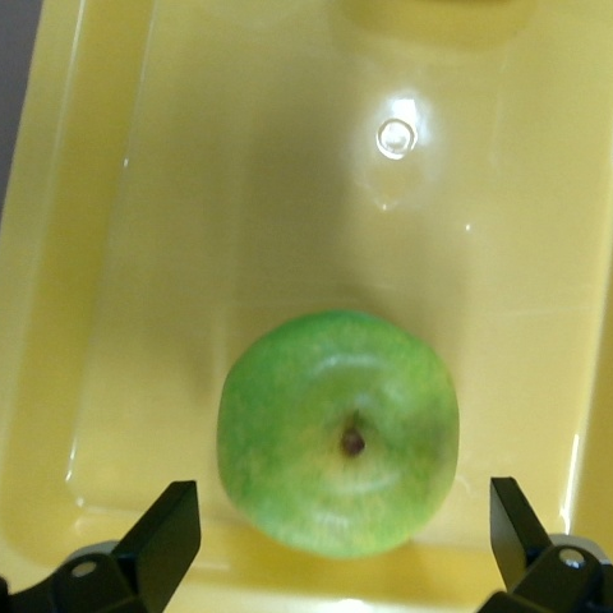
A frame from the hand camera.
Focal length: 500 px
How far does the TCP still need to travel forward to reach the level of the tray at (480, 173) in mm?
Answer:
65 mm
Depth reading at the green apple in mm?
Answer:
136 mm
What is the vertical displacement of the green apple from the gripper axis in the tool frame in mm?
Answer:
33 mm up
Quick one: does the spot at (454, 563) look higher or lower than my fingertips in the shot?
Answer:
lower
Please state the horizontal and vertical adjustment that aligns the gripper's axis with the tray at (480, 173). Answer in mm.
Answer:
57 mm right, then 112 mm up
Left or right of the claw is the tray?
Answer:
right
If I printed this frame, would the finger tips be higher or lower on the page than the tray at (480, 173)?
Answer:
lower
